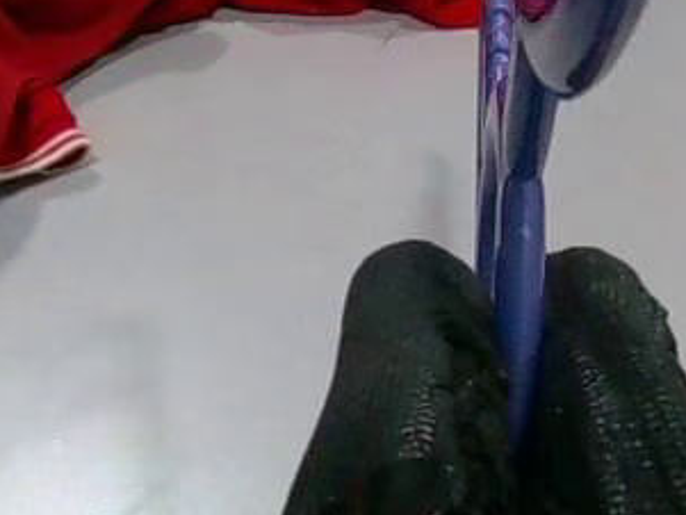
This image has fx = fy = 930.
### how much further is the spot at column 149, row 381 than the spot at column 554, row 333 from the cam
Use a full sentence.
The camera's distance to the spot at column 149, row 381 is greater than its distance to the spot at column 554, row 333 by 7.9 inches.

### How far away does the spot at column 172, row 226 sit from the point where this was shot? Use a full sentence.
The range from the camera to the spot at column 172, row 226 is 13.5 inches.

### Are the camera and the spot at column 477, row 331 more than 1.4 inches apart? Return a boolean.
True

